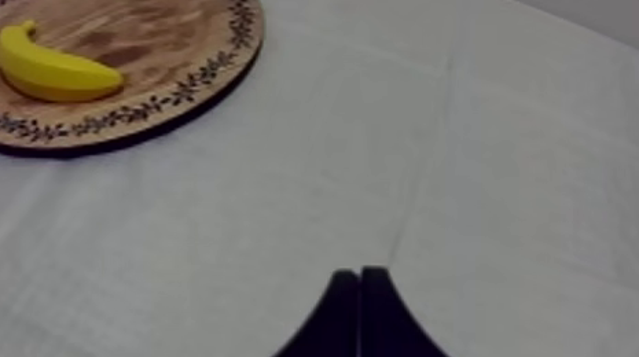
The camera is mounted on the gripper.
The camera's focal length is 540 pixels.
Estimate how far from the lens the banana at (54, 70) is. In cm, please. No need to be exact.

34 cm.

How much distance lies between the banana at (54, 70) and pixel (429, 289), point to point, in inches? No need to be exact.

11 in.

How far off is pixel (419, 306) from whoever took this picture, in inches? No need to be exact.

12 in.

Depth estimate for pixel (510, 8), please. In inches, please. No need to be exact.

22 in.

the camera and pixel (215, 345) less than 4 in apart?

No.

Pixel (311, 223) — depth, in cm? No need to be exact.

33 cm.

